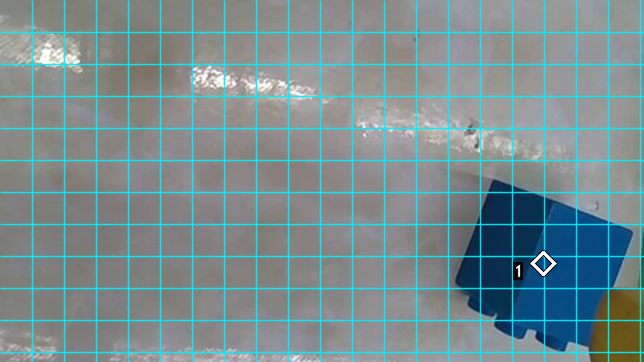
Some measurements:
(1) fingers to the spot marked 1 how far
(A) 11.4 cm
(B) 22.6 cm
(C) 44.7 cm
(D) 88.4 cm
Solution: A
